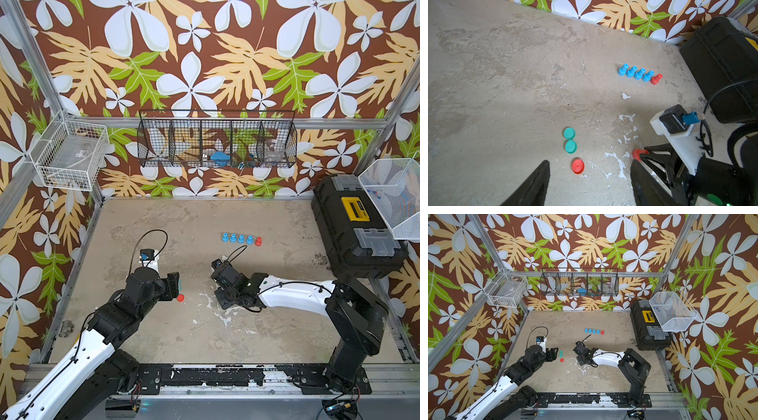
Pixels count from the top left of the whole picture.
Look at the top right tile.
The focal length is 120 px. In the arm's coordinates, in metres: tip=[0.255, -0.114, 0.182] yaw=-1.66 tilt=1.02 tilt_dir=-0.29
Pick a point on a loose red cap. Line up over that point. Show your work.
Loose red cap: pixel (578, 165)
Spot straight below the gripper: (565, 169)
Error right in the picture ≈ 0.025 m
Error up in the picture ≈ 0.006 m
Picture right, in the arm's axes = (cos(yaw), sin(yaw)) = (cos(-1.66), sin(-1.66)) = (-0.089, -0.996)
Picture up, in the arm's axes = (-sin(yaw), cos(yaw)) = (0.996, -0.089)
Move = error right × picture right + error up × picture up = 0.025 × (-0.089, -0.996) + 0.006 × (0.996, -0.089) = (0.004, -0.025) m
Goal = tip + move = (0.255, -0.114) + (0.004, -0.025) = (0.259, -0.139) m
Distance to move = √(0.004² + (-0.025)²) = 0.025 m
Lined up to begin with (within 0.02 m)? 0.025 ≥ 0.02, so no
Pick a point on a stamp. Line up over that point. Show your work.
Stamp: pixel (637, 155)
Spot straight below the gripper: (565, 169)
Error right in the picture ≈ 0.166 m
Error up in the picture ≈ 0.029 m
Picture right, in the arm's axes = (cos(yaw), sin(yaw)) = (cos(-1.66), sin(-1.66)) = (-0.089, -0.996)
Picture up, in the arm's axes = (-sin(yaw), cos(yaw)) = (0.996, -0.089)
Move = error right × picture right + error up × picture up = 0.166 × (-0.089, -0.996) + 0.029 × (0.996, -0.089) = (0.014, -0.168) m
Goal = tip + move = (0.255, -0.114) + (0.014, -0.168) = (0.269, -0.282) m
Distance to move = √(0.014² + (-0.168)²) = 0.169 m
Lined up to begin with (within 0.02 m)? 0.169 ≥ 0.02, so no
